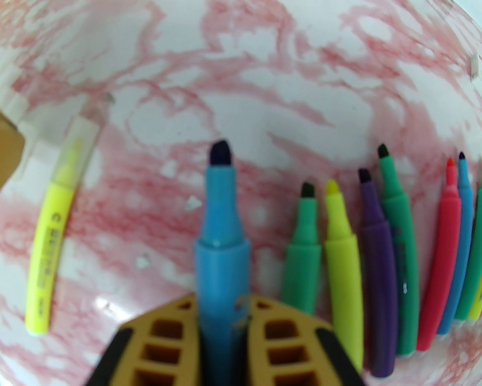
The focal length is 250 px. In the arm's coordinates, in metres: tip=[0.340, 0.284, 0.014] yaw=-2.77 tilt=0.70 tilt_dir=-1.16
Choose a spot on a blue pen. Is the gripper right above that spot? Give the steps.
Blue pen: pixel (220, 241)
Going straight down, the gripper lands at: (231, 307)
Error right in the image: about -0.002 m
Error up in the image: about 0.028 m
Image right, in the arm's axes = (cos(yaw), sin(yaw)) = (cos(-2.77), sin(-2.77)) = (-0.932, -0.363)
Image up, in the arm's axes = (-sin(yaw), cos(yaw)) = (0.363, -0.932)
Move = error right * image right + error up * image up = -0.002 * (-0.932, -0.363) + 0.028 * (0.363, -0.932) = (0.012, -0.025) m
New position = tip + move = (0.340, 0.284) + (0.012, -0.025) = (0.352, 0.259) m
Length of the move = sqrt(0.012^2 + (-0.025)^2) = 0.028 m
Lined up (within 0.02 m)? 0.028 >= 0.02, so no
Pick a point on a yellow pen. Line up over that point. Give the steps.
Yellow pen: pixel (49, 234)
Going straight down, the gripper lands at: (231, 307)
Error right in the image: about -0.089 m
Error up in the image: about 0.025 m
Image right, in the arm's axes = (cos(yaw), sin(yaw)) = (cos(-2.77), sin(-2.77)) = (-0.932, -0.363)
Image up, in the arm's axes = (-sin(yaw), cos(yaw)) = (0.363, -0.932)
Move = error right * image right + error up * image up = -0.089 * (-0.932, -0.363) + 0.025 * (0.363, -0.932) = (0.092, 0.009) m
New position = tip + move = (0.340, 0.284) + (0.092, 0.009) = (0.432, 0.293) m
Length of the move = sqrt(0.092^2 + 0.009^2) = 0.092 m
Lined up before the move (within 0.02 m)? 0.092 >= 0.02, so no
